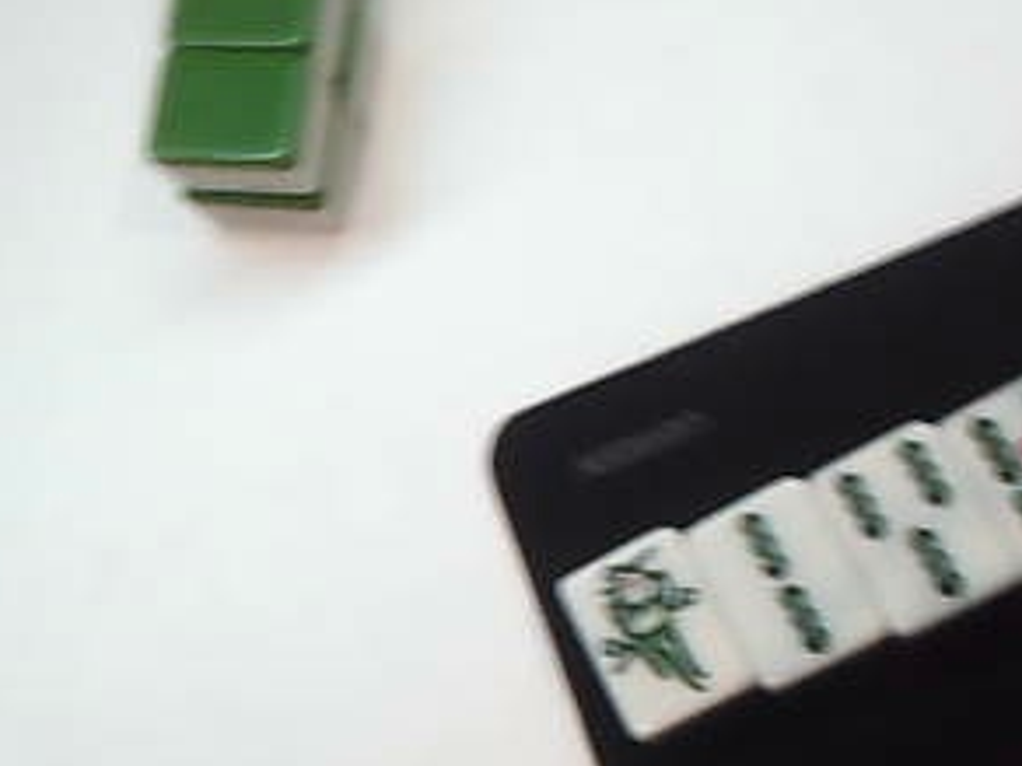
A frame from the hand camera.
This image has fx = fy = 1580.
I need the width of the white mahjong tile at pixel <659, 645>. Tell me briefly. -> Maybe 32 millimetres.
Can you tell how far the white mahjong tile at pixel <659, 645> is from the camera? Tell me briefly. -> Maybe 380 millimetres.
